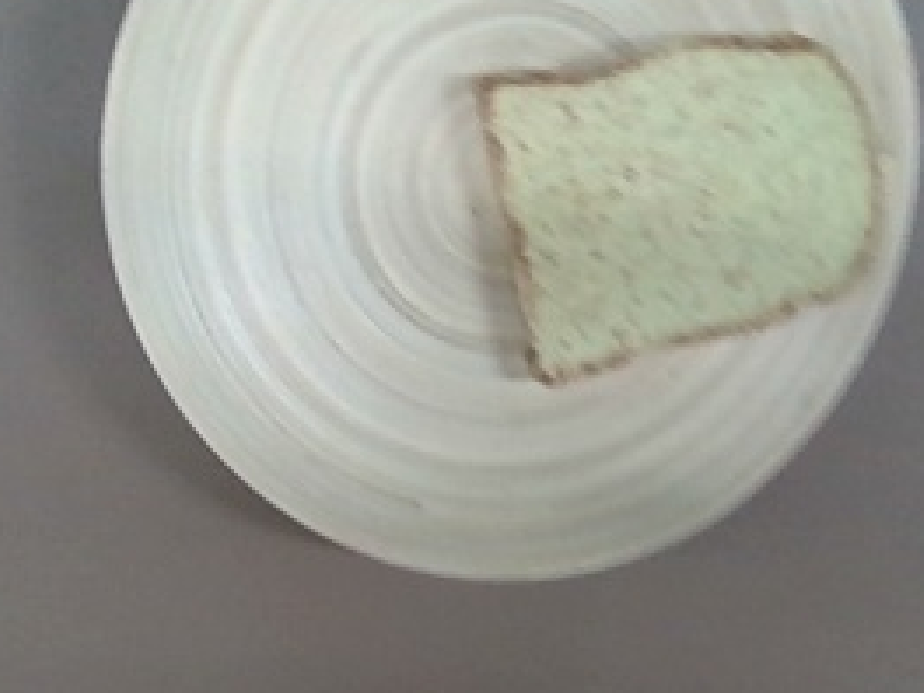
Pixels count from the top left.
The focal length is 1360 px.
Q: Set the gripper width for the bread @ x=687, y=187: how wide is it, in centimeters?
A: 14.0 cm.
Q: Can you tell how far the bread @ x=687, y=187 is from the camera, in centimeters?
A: 51.0 cm.
